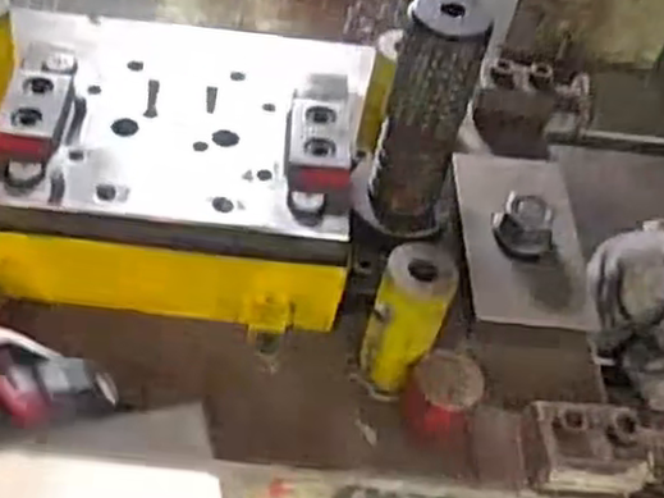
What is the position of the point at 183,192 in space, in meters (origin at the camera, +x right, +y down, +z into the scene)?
(-0.090, -0.034, 0.549)

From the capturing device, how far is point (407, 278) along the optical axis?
20.61 inches

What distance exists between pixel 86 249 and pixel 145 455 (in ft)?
0.729

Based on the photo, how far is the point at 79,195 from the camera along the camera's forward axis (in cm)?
53.4

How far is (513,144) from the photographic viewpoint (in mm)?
755

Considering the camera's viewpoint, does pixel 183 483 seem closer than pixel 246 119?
Yes

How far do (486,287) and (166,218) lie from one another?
22.0 cm

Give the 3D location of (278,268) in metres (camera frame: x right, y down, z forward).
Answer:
(-0.034, 0.012, 0.570)

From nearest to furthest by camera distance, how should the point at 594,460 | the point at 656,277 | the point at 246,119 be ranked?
the point at 594,460
the point at 246,119
the point at 656,277

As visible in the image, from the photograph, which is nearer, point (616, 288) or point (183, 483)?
point (183, 483)

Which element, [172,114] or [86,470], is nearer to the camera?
[86,470]

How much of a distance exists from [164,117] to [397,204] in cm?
16.2

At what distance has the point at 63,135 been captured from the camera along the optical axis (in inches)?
21.96

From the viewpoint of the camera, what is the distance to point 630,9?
3.333 feet

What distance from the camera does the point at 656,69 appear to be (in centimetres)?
104.6

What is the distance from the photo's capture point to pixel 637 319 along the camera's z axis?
76.7 centimetres

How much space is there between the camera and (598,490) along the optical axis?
0.548m

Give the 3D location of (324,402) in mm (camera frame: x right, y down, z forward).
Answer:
(-6, 94, 572)

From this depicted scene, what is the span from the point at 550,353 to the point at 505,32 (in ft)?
1.731

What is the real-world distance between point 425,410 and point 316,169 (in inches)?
6.13

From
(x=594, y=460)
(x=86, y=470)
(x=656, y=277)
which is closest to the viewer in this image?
(x=86, y=470)

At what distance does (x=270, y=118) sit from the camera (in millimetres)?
597

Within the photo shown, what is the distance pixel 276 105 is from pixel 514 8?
496 millimetres
